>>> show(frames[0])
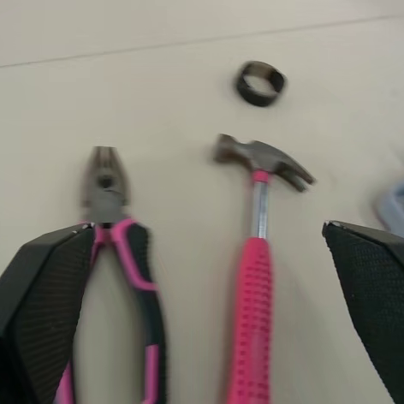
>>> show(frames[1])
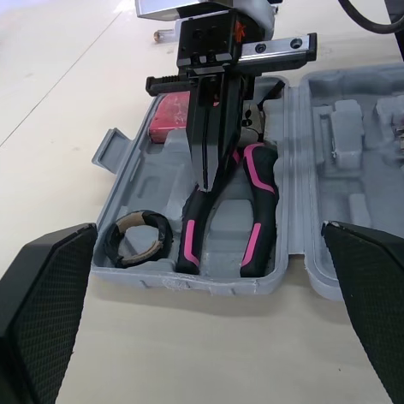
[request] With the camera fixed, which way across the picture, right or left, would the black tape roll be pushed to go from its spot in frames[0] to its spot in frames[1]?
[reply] left
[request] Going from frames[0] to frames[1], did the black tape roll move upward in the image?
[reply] no
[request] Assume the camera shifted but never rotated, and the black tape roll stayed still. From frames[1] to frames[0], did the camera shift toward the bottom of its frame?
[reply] yes
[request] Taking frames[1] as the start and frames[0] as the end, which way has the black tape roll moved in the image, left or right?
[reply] right
